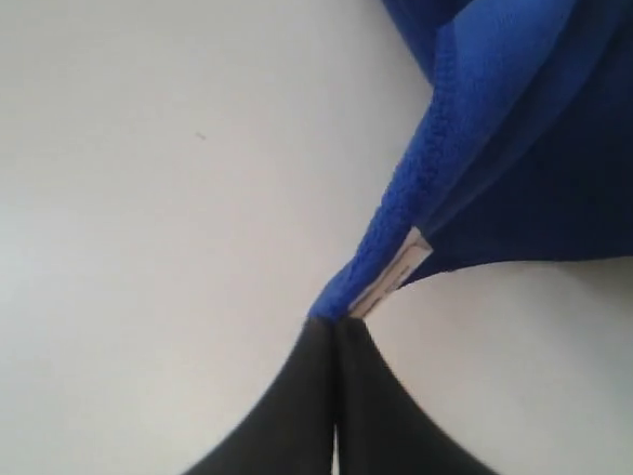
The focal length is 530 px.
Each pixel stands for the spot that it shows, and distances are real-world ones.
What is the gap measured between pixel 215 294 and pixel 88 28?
0.172m

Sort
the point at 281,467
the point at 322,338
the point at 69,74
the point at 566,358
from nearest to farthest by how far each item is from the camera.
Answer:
the point at 281,467 < the point at 322,338 < the point at 566,358 < the point at 69,74

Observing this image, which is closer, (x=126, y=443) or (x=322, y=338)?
(x=322, y=338)

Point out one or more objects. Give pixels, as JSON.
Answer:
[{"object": "small white label", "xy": [394, 281]}]

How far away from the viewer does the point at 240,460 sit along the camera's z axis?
6.8cm

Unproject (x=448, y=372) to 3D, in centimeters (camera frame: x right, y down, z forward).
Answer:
(6.4, 6.5, 25.9)

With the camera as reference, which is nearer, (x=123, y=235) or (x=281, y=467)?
(x=281, y=467)

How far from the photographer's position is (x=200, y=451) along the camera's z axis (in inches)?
10.55

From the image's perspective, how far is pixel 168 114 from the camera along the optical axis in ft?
0.965

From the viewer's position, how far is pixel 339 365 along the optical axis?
0.095 m

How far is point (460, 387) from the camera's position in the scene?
0.258 m

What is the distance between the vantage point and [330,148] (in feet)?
0.920

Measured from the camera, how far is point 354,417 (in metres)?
0.080

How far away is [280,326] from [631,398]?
0.166 meters

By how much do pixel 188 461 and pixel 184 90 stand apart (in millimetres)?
193

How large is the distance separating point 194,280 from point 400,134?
0.132m

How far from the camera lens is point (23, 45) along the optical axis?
12.25 inches

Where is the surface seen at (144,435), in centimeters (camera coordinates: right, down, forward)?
(-8.5, 9.8, 27.3)
